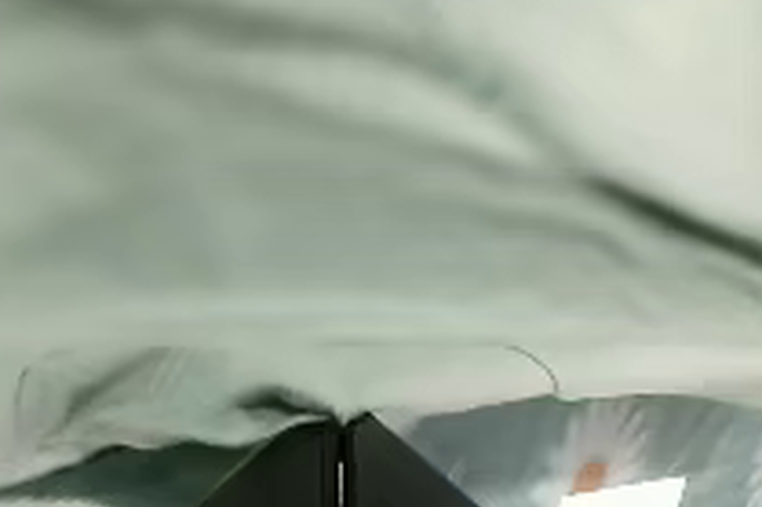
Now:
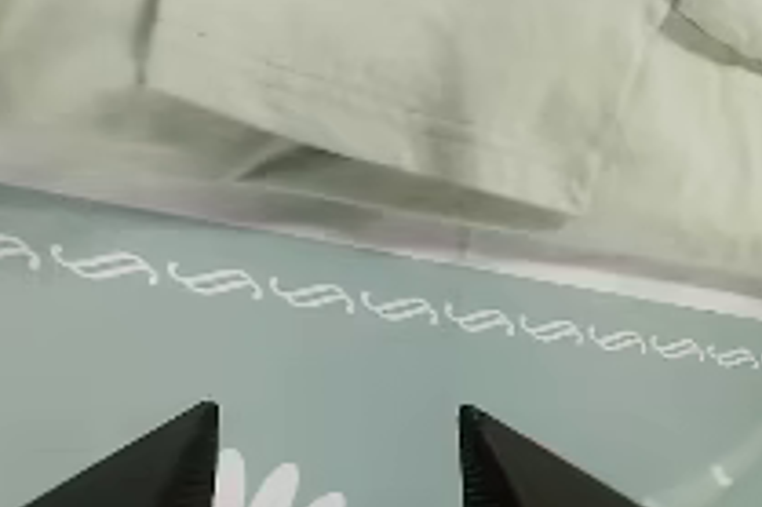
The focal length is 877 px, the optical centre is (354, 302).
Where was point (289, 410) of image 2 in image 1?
[190, 355]
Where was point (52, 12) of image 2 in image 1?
out of view
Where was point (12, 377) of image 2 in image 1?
out of view
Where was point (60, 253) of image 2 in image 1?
out of view
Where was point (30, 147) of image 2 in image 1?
out of view
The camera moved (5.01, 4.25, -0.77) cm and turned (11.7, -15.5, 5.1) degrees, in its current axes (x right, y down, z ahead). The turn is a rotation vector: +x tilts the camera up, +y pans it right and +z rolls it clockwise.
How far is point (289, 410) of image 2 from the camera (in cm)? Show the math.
Match in image 1: (190, 355)
Lens distortion: small
With the camera's turn undone = (190, 355) rotated by (-11.7, 15.5, -5.1) degrees = (442, 543)
Disparity in x = 442 − 289 = 153 px
Pixels from centre = 442 − 354 = 88 px
Depth = (focal length × move right − pixels from centre × move ahead) ÷ disparity = (877 × 5.01 − 88 × (-0.77)) ÷ 153 = (4393.77 − (-67.76)) ÷ 153 = 4461.53 ÷ 153 = 29.2 cm
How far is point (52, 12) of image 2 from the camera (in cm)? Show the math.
Match in image 1: out of view, so can't triangulate
Estimated depth ≈ 25.7 cm
